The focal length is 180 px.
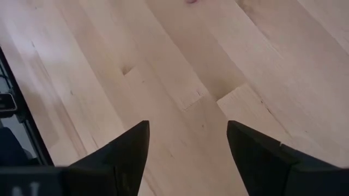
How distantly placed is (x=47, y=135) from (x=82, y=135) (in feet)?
0.31

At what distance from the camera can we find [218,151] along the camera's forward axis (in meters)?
0.23

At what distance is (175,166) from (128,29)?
219 millimetres

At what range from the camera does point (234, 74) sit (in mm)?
221

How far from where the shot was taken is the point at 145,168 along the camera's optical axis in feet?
0.88

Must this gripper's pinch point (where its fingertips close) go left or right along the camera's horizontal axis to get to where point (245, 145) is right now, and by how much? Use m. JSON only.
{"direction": "right", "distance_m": 0.024}

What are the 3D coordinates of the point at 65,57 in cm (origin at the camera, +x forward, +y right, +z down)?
(32.8, -20.0, -7.4)

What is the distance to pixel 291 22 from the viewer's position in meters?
0.20

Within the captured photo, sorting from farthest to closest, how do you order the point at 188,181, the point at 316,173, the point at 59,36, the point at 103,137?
1. the point at 59,36
2. the point at 103,137
3. the point at 188,181
4. the point at 316,173

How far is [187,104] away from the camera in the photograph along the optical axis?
24.3cm

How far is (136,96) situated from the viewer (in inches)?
10.72

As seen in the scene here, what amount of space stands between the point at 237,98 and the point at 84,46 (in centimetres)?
26.9

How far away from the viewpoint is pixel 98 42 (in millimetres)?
300

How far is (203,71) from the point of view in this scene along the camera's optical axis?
0.23 m

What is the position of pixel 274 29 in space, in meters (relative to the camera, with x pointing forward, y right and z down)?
(0.206, 0.120, -0.081)

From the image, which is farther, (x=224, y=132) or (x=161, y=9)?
(x=161, y=9)

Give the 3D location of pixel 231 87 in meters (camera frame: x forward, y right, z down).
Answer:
(0.223, 0.074, -0.013)

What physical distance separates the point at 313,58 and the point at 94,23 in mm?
322

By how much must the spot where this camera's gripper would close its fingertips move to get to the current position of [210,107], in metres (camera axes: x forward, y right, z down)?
(0.123, 0.039, -0.005)

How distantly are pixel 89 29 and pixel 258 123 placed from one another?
30.8 cm

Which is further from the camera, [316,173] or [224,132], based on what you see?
[224,132]

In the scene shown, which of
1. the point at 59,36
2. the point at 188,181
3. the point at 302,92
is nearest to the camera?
the point at 302,92

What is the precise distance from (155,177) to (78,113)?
7.02 inches

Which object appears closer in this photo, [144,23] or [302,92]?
[302,92]

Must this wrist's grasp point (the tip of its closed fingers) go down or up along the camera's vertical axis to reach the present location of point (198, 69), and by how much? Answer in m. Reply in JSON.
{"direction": "up", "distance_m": 0.056}

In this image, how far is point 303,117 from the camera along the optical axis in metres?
0.20

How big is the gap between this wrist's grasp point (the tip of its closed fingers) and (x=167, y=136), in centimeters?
15.1
